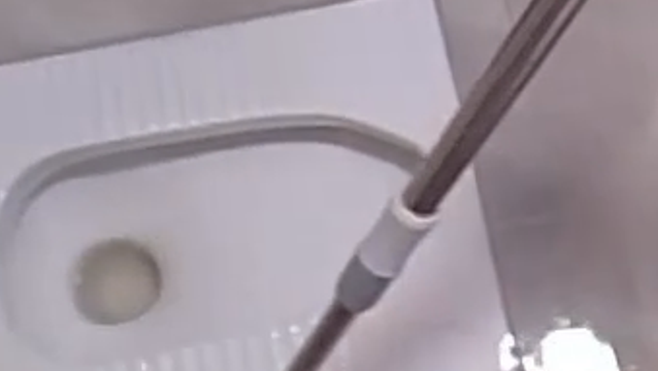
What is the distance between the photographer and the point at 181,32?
136.4 cm

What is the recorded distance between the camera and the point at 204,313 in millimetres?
1438

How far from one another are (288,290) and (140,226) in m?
0.190

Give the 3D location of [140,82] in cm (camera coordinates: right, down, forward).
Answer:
(-21.5, -11.8, 139.4)

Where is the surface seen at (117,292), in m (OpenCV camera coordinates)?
(-0.242, 0.122, 1.407)

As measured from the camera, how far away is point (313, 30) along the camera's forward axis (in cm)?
136.7

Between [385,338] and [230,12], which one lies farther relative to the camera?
[230,12]

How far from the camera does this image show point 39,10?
4.460 feet

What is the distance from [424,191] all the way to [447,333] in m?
0.474

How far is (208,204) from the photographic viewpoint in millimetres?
1430

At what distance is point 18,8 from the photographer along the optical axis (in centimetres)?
136.1

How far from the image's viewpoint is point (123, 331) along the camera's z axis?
4.605 feet

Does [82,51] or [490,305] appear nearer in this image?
[490,305]

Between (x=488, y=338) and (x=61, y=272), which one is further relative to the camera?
(x=61, y=272)

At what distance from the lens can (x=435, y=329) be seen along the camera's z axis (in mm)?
1194

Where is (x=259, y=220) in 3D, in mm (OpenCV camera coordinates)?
(-83, 41, 1443)

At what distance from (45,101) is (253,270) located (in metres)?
0.309

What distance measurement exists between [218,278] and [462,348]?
36.5 centimetres

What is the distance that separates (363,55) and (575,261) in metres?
0.337

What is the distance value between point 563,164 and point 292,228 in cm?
34.3

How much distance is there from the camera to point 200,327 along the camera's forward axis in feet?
4.701
